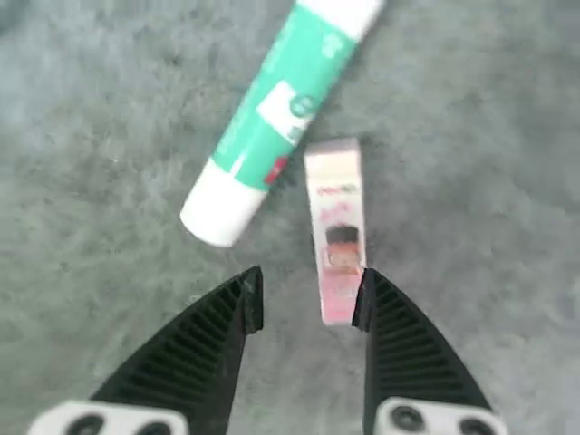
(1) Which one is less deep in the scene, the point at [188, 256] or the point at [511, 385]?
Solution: the point at [188, 256]
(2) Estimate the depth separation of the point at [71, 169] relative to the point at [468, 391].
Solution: 5.0 cm
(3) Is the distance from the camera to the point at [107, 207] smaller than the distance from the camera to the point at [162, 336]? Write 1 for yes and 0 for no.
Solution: 0
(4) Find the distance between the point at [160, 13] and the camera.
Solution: 11.8 cm
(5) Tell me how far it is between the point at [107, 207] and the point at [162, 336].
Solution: 5.9 cm
